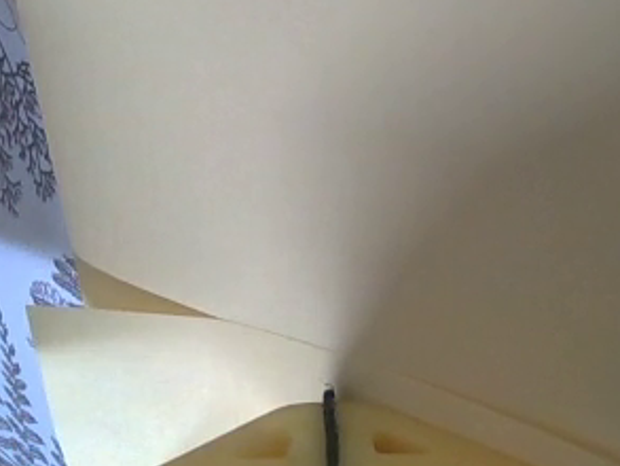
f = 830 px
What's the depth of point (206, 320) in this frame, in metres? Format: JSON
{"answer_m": 0.109}
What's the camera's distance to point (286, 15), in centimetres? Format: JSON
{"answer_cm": 8.0}
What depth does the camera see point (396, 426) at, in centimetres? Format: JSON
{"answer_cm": 8.6}
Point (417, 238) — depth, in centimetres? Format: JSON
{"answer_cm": 7.8}
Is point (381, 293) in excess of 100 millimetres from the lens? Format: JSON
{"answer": false}
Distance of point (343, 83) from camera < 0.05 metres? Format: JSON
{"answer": false}
